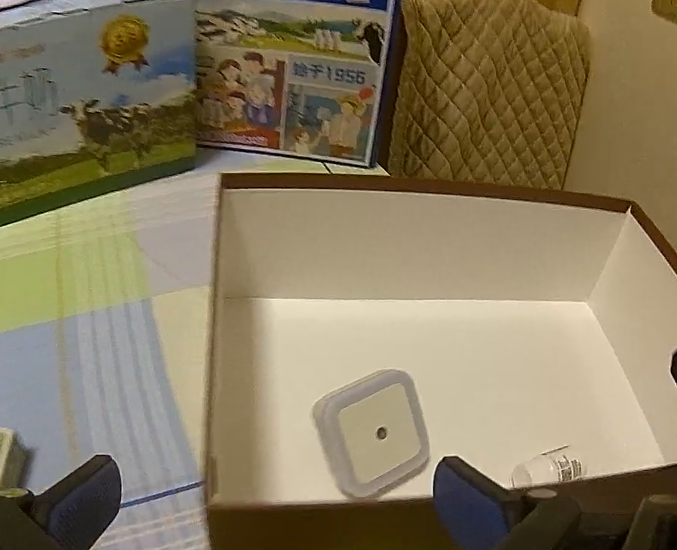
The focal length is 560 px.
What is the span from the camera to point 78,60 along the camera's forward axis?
442mm

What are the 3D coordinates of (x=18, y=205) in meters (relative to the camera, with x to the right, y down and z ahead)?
(-0.311, -0.075, 0.486)

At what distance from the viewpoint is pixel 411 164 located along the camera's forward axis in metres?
0.77

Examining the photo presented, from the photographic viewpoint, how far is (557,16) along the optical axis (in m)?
0.79

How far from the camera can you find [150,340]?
0.41m

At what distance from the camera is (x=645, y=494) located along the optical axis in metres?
0.24

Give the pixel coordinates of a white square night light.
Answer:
(373,433)

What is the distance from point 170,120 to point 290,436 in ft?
1.15

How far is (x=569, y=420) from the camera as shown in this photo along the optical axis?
0.40 m

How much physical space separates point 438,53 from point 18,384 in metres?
0.63

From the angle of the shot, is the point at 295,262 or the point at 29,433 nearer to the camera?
the point at 29,433

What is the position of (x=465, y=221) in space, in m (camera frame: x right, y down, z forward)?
(0.098, -0.042, 0.428)

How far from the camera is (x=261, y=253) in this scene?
1.396 ft

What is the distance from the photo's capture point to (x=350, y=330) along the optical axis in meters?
0.44

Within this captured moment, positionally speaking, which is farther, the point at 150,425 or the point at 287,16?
the point at 287,16

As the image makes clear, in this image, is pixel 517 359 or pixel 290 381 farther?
pixel 517 359

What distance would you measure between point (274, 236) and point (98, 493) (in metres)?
0.31

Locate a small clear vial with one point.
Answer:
(550, 470)

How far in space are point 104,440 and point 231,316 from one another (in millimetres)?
142
